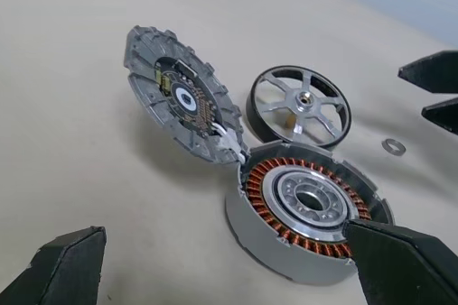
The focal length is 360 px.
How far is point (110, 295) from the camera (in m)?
0.143
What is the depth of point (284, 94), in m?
0.256
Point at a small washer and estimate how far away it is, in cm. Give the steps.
Position in the image: (392, 144)
Opposite edges: (382, 141), (404, 152)
Apparent size = sqrt((404 - 382)^2 + (152 - 141)^2) = 25 px
True size: about 1.8 cm
Depth = focal length * true size / apparent size = 360 * 1.8 / 25 = 25.9 cm
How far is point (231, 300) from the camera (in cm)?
15.7
